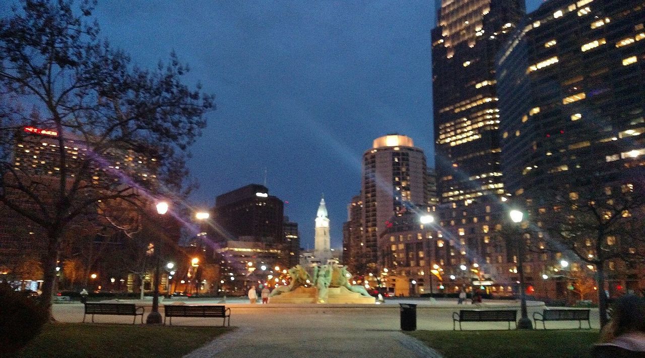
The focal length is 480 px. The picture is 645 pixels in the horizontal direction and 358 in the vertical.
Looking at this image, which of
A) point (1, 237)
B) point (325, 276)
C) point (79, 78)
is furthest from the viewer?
point (1, 237)

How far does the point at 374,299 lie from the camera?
149 feet

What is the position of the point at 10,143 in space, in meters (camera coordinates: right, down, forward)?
(-12.48, -1.42, 19.19)

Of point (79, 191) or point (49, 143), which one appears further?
point (79, 191)

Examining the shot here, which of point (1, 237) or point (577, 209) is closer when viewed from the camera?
point (577, 209)

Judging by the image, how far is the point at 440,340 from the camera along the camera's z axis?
52.8ft

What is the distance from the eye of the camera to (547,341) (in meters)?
15.1

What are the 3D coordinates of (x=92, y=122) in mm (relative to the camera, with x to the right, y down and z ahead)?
(-10176, -2491, 21250)

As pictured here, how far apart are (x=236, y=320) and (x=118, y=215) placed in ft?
70.2

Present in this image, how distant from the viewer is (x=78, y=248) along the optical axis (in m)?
73.8

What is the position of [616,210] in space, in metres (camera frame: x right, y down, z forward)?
(12.56, 1.34, 20.47)

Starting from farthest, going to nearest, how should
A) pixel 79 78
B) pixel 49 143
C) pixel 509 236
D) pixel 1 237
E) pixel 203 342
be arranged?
pixel 1 237
pixel 509 236
pixel 49 143
pixel 79 78
pixel 203 342

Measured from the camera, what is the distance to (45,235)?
176ft

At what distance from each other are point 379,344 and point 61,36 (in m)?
17.0

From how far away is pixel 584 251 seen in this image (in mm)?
68688

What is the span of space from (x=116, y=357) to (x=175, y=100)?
41.1 ft

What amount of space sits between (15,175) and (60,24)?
6213mm

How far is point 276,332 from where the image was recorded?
1967cm

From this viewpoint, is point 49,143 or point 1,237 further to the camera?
point 1,237

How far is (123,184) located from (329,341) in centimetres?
1472

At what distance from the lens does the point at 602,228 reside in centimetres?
1936

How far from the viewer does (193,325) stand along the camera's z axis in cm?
2138

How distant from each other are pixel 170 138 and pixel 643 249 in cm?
5059
